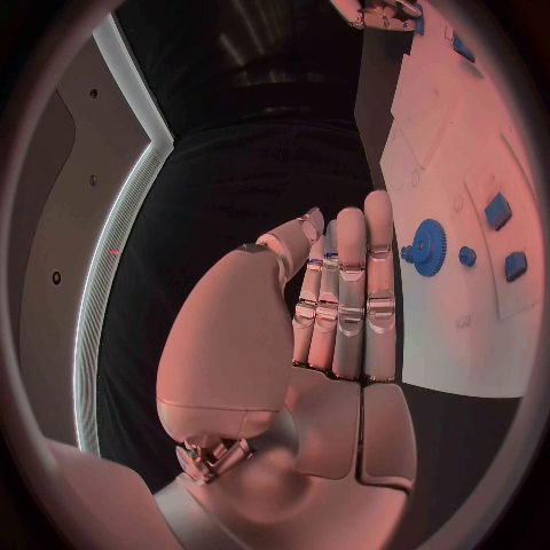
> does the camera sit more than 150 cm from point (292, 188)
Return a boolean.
False
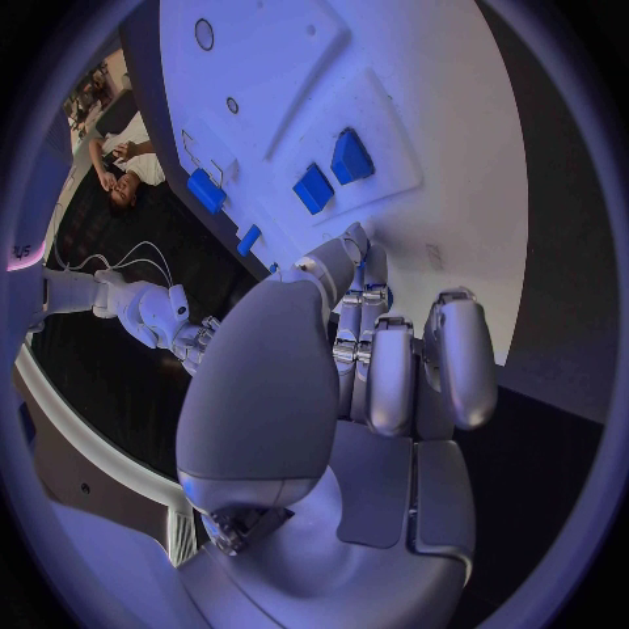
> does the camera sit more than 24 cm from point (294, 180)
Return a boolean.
False
